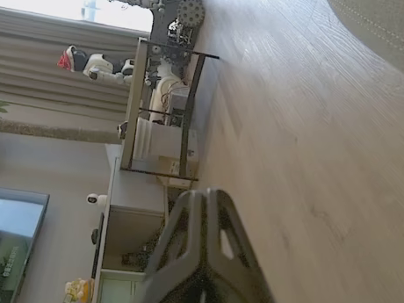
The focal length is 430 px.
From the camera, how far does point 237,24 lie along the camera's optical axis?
207.3 cm

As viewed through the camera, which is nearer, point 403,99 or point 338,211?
point 403,99

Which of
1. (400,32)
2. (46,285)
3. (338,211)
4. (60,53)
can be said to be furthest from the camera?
(60,53)

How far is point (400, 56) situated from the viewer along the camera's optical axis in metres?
0.344

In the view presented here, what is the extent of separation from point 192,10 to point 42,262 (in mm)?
1954

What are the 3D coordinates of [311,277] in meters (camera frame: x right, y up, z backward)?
(0.254, -0.292, -1.031)

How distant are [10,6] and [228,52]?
2363 millimetres

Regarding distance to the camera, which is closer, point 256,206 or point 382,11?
point 382,11

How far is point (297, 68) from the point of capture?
1.276 m

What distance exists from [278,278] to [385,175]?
0.525 metres

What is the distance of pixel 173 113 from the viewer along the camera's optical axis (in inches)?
113.54

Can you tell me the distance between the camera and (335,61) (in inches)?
40.93

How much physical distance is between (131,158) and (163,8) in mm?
1332

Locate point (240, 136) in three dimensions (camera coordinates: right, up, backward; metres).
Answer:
(0.157, 0.061, -1.770)

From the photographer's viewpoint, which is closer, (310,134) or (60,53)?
(310,134)

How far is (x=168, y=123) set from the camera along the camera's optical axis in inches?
104.49

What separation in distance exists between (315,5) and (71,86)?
2957 mm

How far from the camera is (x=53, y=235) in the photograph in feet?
8.548

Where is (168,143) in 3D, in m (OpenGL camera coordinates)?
(-0.199, 0.047, -2.527)

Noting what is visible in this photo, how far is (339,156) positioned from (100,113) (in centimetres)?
306.5

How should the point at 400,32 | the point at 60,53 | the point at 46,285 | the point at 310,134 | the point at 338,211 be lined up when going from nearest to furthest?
1. the point at 400,32
2. the point at 338,211
3. the point at 310,134
4. the point at 46,285
5. the point at 60,53

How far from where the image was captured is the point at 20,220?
260.0 cm

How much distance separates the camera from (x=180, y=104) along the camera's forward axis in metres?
2.941
